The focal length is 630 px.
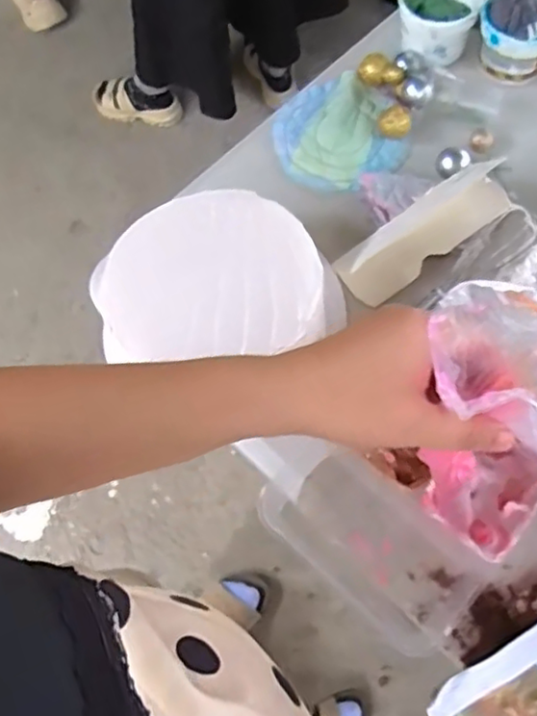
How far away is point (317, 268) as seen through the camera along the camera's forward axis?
1.893 feet

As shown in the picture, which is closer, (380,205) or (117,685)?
(117,685)

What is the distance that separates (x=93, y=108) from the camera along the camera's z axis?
5.500 ft

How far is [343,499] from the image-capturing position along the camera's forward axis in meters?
0.570

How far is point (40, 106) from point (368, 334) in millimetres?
1634

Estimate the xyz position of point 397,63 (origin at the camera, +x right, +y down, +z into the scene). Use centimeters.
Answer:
(15.4, -35.1, 73.0)

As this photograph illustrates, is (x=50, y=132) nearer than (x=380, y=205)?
No

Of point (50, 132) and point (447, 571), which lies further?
point (50, 132)

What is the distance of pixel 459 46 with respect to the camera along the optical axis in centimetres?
72.6

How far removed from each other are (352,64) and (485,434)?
60.5 centimetres

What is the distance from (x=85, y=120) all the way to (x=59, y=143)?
0.311ft

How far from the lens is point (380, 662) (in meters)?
1.160

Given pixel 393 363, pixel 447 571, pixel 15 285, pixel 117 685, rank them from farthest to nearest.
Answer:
pixel 15 285
pixel 447 571
pixel 393 363
pixel 117 685

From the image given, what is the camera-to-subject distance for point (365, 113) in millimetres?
725

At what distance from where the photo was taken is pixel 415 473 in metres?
0.578

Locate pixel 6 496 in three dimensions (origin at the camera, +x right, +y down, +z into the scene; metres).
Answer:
(-0.147, 0.077, 0.362)

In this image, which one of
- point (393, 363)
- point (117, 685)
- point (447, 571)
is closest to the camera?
point (117, 685)

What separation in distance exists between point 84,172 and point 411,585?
1.455 meters

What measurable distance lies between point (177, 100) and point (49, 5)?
59.3cm

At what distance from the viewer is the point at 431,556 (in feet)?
1.816

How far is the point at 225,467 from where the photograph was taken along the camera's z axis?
1336 mm

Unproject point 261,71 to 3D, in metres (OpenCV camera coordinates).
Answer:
(-0.019, -0.759, 1.627)

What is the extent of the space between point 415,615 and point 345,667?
706 millimetres
